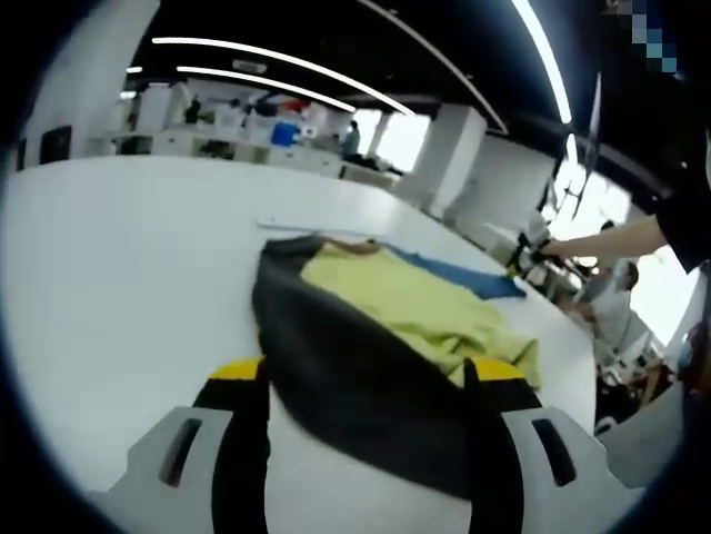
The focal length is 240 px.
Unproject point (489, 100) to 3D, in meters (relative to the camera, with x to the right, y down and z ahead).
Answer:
(2.117, -2.720, 2.904)

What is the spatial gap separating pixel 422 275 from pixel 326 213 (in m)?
0.268

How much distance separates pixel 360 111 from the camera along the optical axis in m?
5.472

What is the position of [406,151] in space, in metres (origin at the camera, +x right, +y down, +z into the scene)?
(0.924, -2.439, 4.835)

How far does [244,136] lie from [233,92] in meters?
4.615

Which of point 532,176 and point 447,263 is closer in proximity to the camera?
point 447,263

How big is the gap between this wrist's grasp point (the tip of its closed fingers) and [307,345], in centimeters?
6.5

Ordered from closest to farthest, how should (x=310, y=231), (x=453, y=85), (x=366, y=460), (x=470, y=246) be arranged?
(x=366, y=460)
(x=310, y=231)
(x=470, y=246)
(x=453, y=85)

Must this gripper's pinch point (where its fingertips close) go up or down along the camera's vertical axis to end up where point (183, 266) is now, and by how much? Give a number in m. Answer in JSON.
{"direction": "up", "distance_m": 0.044}

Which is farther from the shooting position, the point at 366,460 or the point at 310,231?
the point at 310,231

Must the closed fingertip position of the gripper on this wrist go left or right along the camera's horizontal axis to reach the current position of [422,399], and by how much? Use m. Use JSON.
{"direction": "right", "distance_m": 0.049}

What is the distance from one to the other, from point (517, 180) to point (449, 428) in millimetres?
4824

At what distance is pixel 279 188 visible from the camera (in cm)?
59.6

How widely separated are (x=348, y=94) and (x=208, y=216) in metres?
6.330

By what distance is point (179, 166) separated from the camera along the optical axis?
0.511m

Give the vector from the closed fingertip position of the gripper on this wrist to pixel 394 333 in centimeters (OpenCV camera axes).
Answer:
(3.1, 1.8, 9.0)

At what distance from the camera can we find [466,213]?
14.508 ft

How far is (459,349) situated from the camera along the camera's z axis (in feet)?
0.698

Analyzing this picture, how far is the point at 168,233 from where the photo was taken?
0.787ft

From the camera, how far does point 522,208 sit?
3608 millimetres

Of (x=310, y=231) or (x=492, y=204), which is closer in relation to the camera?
(x=310, y=231)

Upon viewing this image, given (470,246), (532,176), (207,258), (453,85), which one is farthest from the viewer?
(532,176)

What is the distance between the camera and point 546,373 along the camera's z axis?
249mm

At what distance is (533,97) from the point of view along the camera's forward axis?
6.973 ft

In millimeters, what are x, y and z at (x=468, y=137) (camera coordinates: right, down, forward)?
(1915, -2284, 3635)

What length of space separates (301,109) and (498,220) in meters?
5.375

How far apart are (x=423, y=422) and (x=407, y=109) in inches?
231.60
